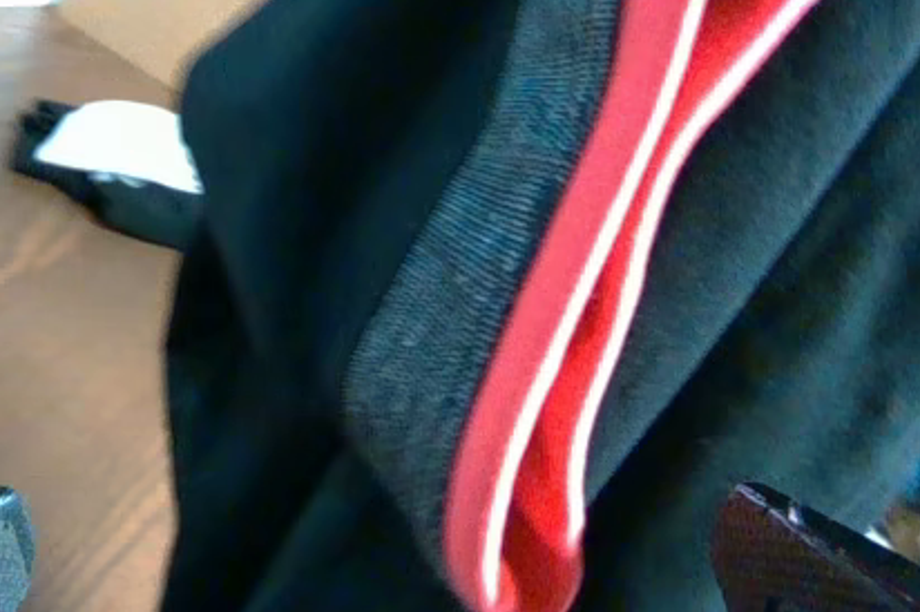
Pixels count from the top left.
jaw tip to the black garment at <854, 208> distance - 104 mm.
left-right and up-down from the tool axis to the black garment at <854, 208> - 87 mm right and 24 mm up.
